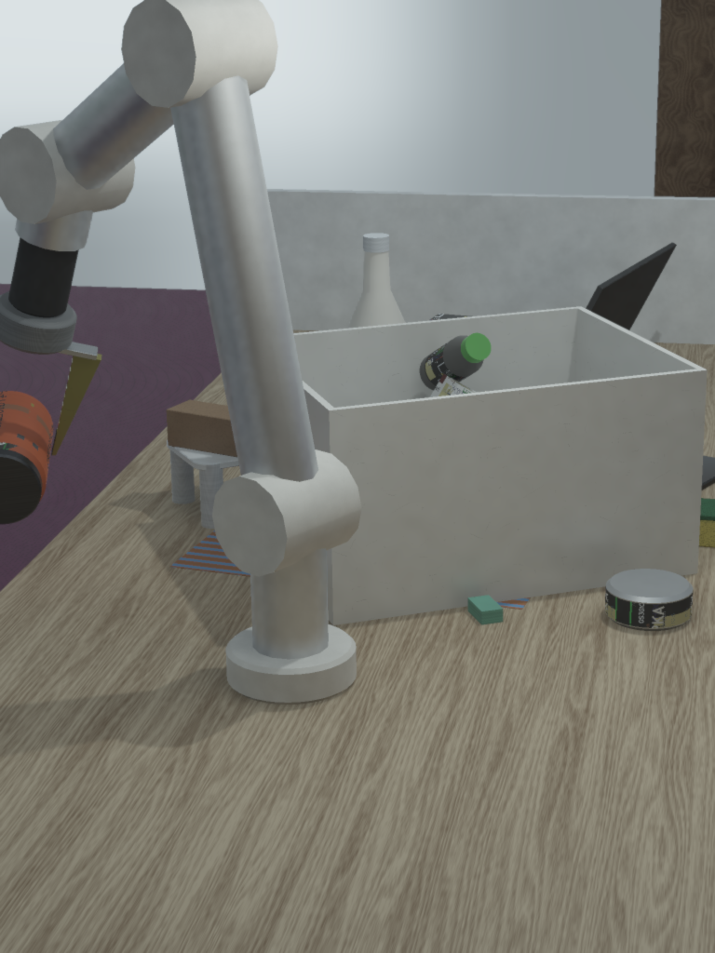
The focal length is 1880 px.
What's the depth of the box at column 201, row 427 in this frame? In feet, please.
Answer: About 7.0 feet
With the can at column 648, row 599 as zero, what's the depth of the spot at column 60, row 387? In feet, please.
Answer: About 12.5 feet
camera to the block at column 485, row 610 distance pls
In feet, please.
Answer: About 6.0 feet
The bottle at column 455, row 359 — depth? In feet, please.
Answer: About 6.6 feet
